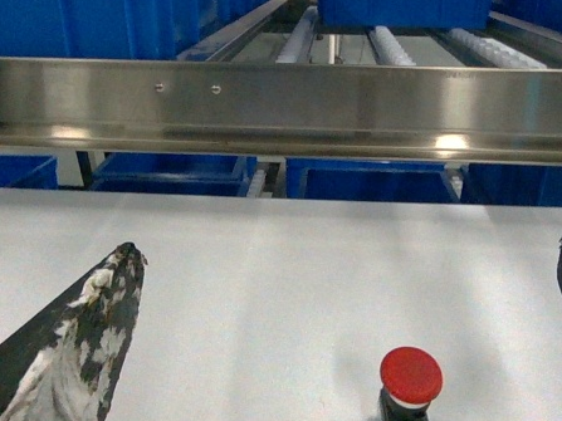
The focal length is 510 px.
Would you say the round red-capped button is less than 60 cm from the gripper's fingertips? yes
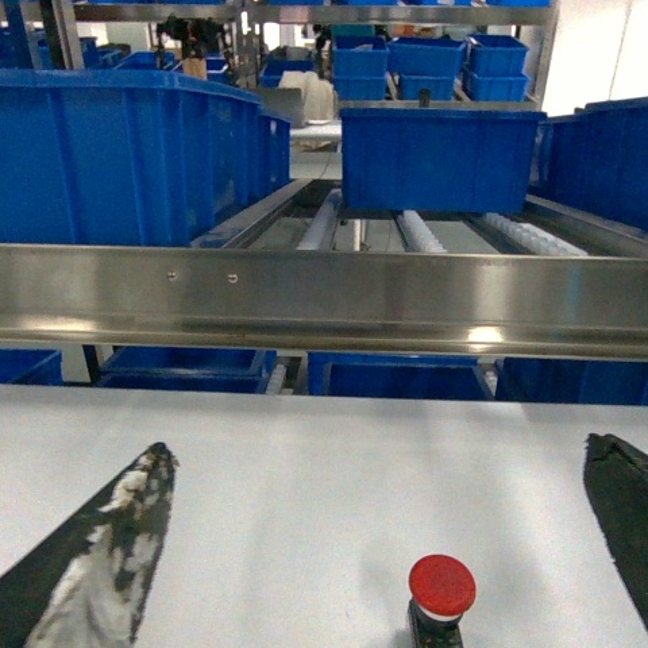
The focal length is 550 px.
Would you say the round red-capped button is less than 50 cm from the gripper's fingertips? yes
